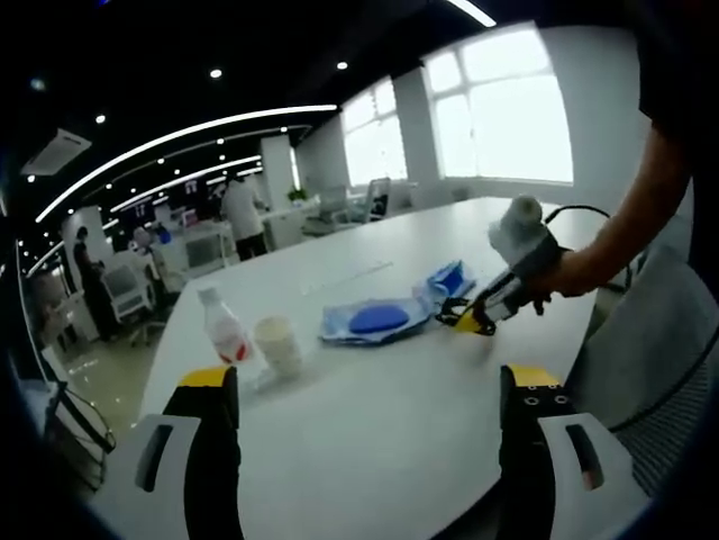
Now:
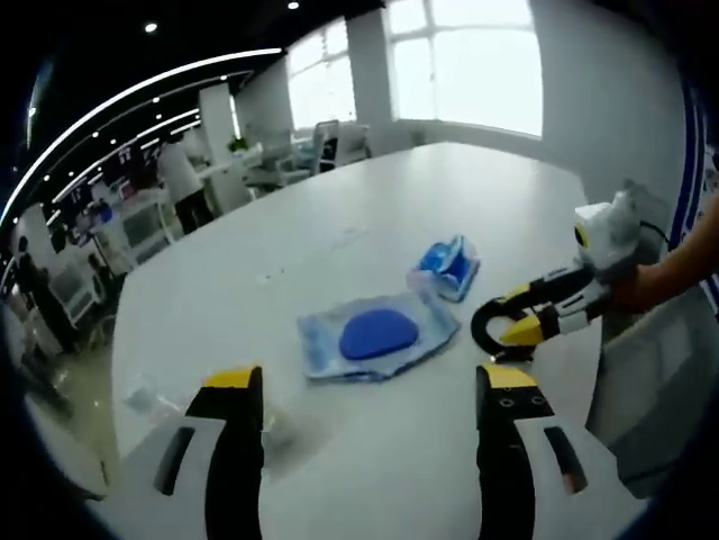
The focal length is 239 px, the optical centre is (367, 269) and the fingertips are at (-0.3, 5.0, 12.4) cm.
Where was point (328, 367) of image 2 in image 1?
[337, 333]
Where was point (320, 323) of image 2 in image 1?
[339, 310]
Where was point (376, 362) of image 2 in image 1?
[372, 334]
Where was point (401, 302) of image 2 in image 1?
[402, 301]
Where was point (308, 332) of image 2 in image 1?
[329, 313]
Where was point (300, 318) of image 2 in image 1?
[325, 307]
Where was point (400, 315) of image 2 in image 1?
[398, 309]
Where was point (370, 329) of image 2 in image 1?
[373, 315]
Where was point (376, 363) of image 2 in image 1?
[372, 335]
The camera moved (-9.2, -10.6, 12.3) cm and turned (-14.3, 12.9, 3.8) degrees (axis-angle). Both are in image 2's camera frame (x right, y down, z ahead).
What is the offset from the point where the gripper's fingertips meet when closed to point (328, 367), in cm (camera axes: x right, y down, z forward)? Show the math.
Match in image 1: (337, 333)
Lens distortion: small
With the camera's turn undone = (337, 333) rotated by (14.3, -12.9, -3.8) degrees = (284, 277)
Shift in y = 277 − 367 = -90 px
Pixels from centre = 277 − 269 = 8 px
Depth = (focal length × move down − pixels from centre × move ahead) ÷ shift = (239 × (-10.6) − 8 × 12.3) ÷ (-90) = (-2533.4 − 98.4) ÷ (-90) = -2631.8 ÷ (-90) = 29.2 cm
Right of the camera ≈ -5.2 cm
Down from the camera ≈ 12.8 cm
From the fingertips = (right, down, depth) − fingertips = (-5.2, 12.8, 29.2) − (-0.3, 5.0, 12.4) = (-4.9, 7.8, 16.8) cm
Between the fingers? no
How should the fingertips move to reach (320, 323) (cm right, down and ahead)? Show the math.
Match in image 1: (339, 310)
Lens distortion: small
With the camera's turn undone = (339, 310) rotated by (14.3, -12.9, -3.8) degrees = (283, 254)
Shift in y = 254 − 323 = -69 px
Pixels from centre = 254 − 269 = -15 px
Depth = (focal length × move down − pixels from centre × move ahead) ÷ shift = (239 × (-10.6) − (-15) × 12.3) ÷ (-69) = (-2533.4 − (-184.5)) ÷ (-69) = -2348.9 ÷ (-69) = 34.0 cm
Right of the camera ≈ -7.0 cm
Down from the camera ≈ 7.9 cm
From the fingertips = (right, down, depth) − fingertips = (-7.0, 7.9, 34.0) − (-0.3, 5.0, 12.4) = (-6.7, 2.9, 21.6) cm
Between the fingers? no
